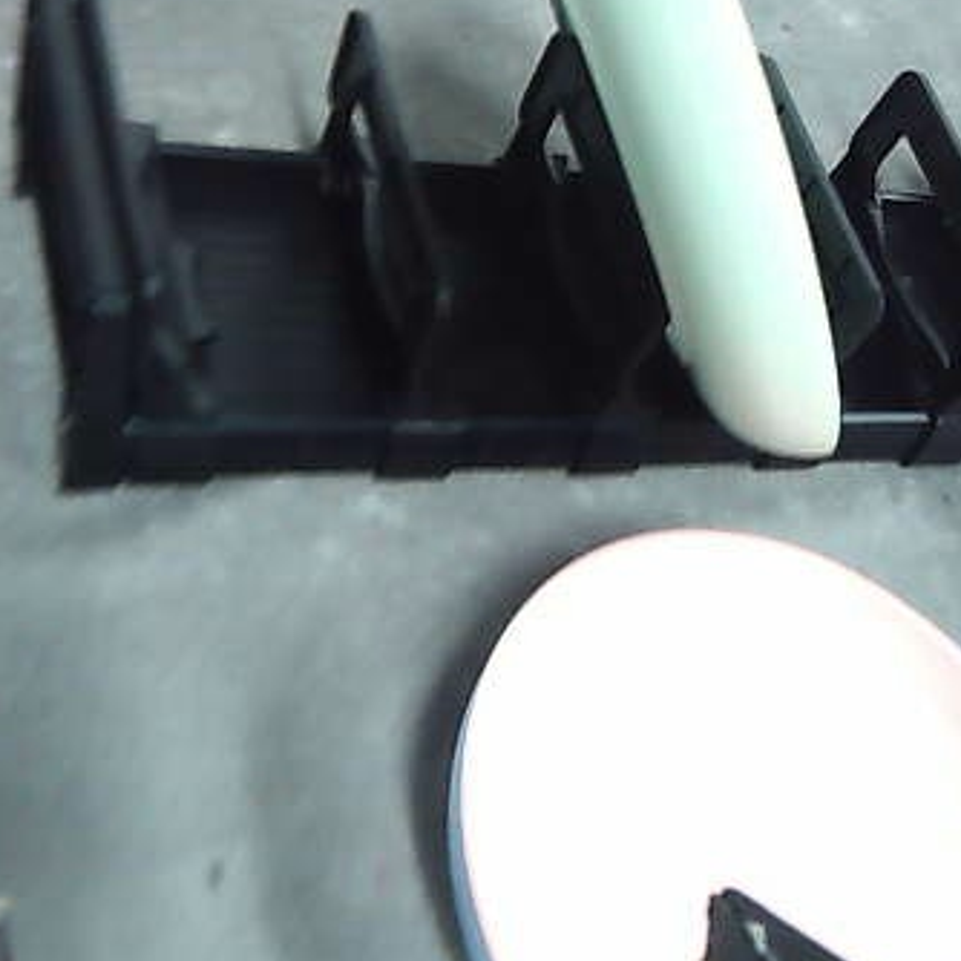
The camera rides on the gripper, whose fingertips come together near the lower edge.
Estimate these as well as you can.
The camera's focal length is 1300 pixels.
What's the planar correction from the current tool axis to the rack at (571, 306) (cm)?
Roughly 6.4 cm to the right and 2.1 cm up.

How much farther forward along the gripper's axis is the pink plate at (801, 853) than the fingertips (cm)?
I'd say 22.5 cm.

The green plate at (697, 179) sits on which side of the fingers, left or right?
Right, I think.

If you want to line up with the pink plate at (801, 853), is it a left or a right move?
The pink plate at (801, 853)? right.

How far does the arm still need to advance before the fingertips are even with the rack at (571, 306) (cm)?
31.1 cm.

